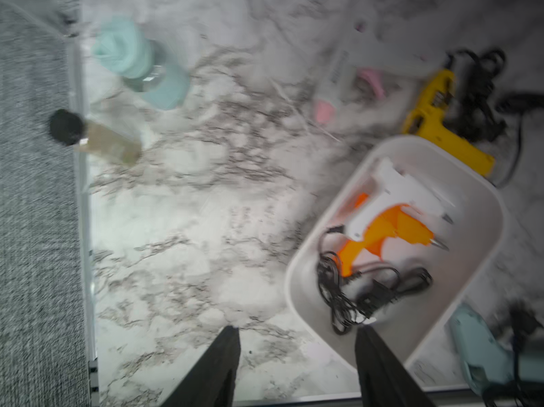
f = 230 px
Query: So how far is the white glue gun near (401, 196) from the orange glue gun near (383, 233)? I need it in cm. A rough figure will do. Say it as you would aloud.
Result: five centimetres
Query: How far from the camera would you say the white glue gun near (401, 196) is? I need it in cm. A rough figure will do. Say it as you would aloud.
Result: twenty-seven centimetres
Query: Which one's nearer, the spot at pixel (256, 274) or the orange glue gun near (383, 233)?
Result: the orange glue gun near (383, 233)
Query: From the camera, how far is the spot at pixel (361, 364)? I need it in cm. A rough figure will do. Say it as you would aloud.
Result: eight centimetres
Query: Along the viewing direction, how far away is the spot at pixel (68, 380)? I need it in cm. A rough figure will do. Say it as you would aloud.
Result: forty-two centimetres
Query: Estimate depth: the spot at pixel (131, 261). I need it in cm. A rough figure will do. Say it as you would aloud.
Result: forty centimetres
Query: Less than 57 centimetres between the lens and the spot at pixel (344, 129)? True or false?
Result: true
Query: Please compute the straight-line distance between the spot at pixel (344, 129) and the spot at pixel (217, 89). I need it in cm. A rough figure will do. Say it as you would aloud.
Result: twenty-two centimetres
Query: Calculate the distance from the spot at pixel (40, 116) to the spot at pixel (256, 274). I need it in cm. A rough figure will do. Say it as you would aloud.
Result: forty-six centimetres
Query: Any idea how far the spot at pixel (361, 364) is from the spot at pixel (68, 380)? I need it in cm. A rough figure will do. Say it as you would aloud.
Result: fifty-five centimetres
